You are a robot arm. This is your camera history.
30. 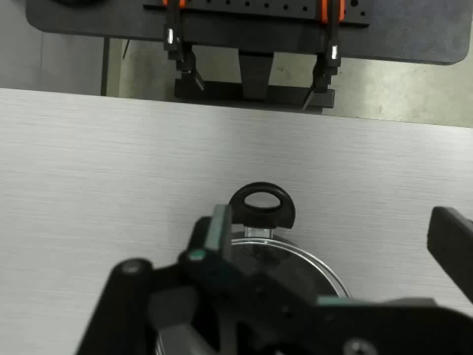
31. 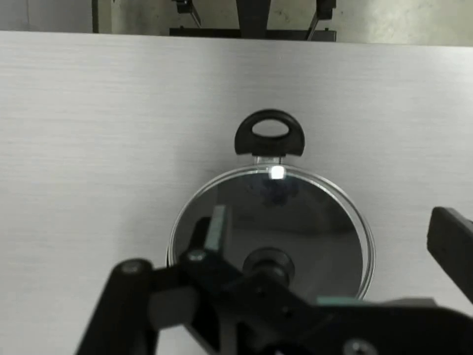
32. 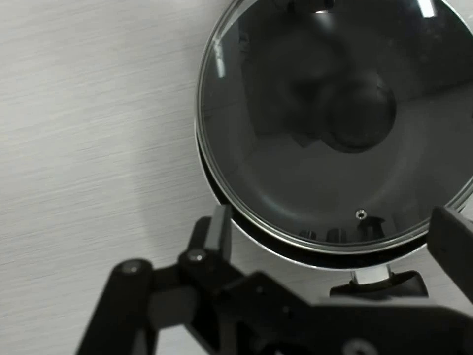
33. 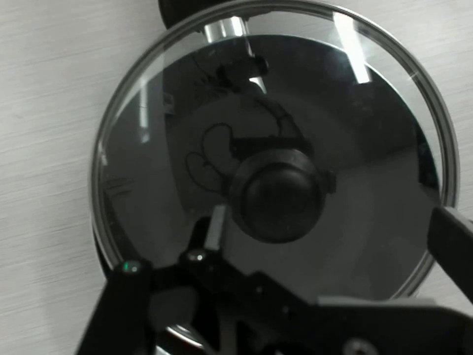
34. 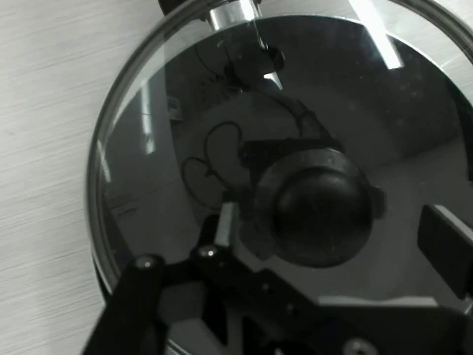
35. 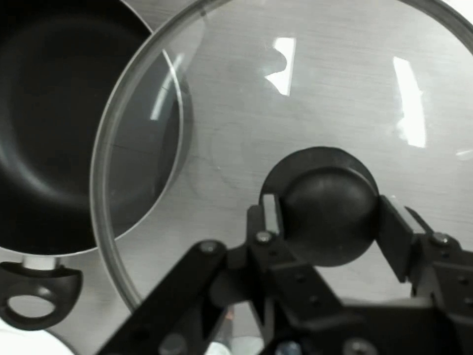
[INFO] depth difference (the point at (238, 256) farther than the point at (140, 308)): 2.8 centimeters
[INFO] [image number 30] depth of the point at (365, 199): 52.9 centimeters
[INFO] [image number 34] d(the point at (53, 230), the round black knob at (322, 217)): 26.0 centimeters
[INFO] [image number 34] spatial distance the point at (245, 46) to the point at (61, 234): 23.3 centimeters
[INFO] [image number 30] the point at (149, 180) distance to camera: 54.9 centimeters
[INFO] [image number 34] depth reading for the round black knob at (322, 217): 15.5 centimeters
